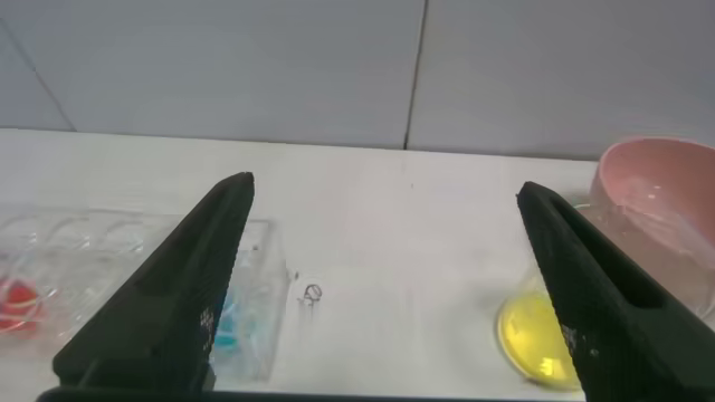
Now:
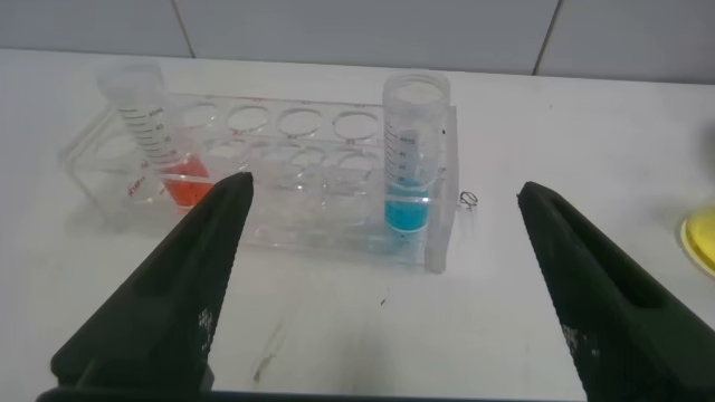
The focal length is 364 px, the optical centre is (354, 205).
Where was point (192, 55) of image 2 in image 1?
[70, 127]
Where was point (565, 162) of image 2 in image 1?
[413, 246]
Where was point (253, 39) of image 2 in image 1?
[129, 114]
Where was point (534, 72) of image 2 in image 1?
[404, 144]
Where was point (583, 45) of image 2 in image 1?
[442, 125]
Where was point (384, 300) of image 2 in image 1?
out of view
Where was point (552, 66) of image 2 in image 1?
[420, 139]
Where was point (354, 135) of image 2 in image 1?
hidden
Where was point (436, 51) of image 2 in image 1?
[309, 128]
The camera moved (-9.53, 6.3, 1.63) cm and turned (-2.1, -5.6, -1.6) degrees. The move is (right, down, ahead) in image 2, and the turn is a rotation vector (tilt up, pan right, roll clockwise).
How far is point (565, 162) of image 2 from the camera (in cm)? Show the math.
Match in image 1: (413, 246)
Lens distortion: small
Corrected for the turn = (413, 246) rotated by (2.1, 5.6, 1.6) degrees = (449, 235)
Shift in x = 449 - 565 = -116 px
Pixels from centre = 449 - 354 = 95 px
Depth = (focal length * move right - pixels from centre * move ahead) / shift = (364 * (-9.53) - 95 * 1.63) / (-116) = (-3468.92 - 154.85) / (-116) = -3623.77 / (-116) = 31.2 cm
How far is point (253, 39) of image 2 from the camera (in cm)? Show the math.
Match in image 1: (129, 114)
Lens distortion: small
Corrected for the turn = (129, 114) rotated by (2.1, 5.6, 1.6) degrees = (176, 99)
Shift in x = 176 - 253 = -77 px
Pixels from centre = 176 - 354 = -178 px
Depth = (focal length * move right - pixels from centre * move ahead) / shift = (364 * (-9.53) - (-178) * 1.63) / (-77) = (-3468.92 - (-290.14)) / (-77) = -3178.78 / (-77) = 41.3 cm
